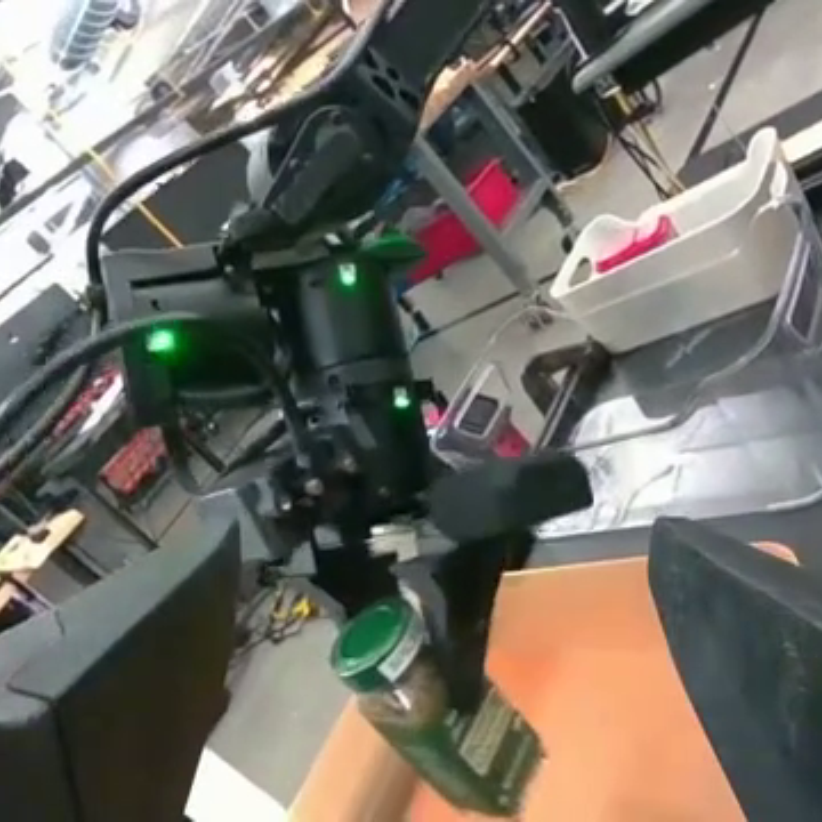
remaining TCP advance to the green-capped jar at (473, 752): 15cm
the green-capped jar at (473, 752) lateral side relative to the gripper: Right
wrist image vertical delta from the tool axis to the green-capped jar at (473, 752): Down: 19cm
